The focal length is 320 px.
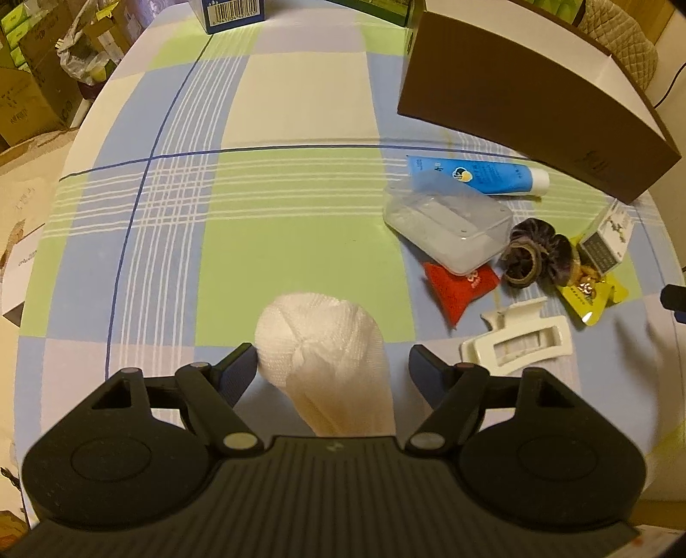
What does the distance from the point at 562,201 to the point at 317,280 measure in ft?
0.886

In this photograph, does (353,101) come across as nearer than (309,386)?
No

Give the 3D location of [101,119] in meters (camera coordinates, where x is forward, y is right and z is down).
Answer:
(0.277, -0.282, -0.184)

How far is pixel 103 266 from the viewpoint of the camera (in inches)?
8.37

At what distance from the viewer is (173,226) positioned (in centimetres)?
23.1

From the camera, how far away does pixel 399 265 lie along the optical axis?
0.230 meters

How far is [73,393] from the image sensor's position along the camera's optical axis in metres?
0.169

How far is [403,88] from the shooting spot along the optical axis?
26.2cm

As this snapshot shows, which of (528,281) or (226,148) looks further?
(226,148)

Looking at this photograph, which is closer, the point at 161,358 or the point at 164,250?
the point at 161,358

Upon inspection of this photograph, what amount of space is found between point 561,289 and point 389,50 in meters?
0.354

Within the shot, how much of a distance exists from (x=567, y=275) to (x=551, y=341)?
0.164ft

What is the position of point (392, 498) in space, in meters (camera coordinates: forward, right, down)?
(0.045, 0.010, 0.039)

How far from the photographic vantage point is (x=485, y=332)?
0.212 meters

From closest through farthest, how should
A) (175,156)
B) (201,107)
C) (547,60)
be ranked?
1. (547,60)
2. (175,156)
3. (201,107)

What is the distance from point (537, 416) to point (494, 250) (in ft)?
0.513

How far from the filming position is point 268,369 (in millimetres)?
139

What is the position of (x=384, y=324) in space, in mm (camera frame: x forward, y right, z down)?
(212, 33, 35)

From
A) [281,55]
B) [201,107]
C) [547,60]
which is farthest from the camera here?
[281,55]

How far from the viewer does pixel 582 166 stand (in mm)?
268

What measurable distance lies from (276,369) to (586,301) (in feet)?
0.807

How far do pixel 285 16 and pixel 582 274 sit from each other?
52.0 centimetres

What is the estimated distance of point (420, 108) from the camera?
0.279 metres
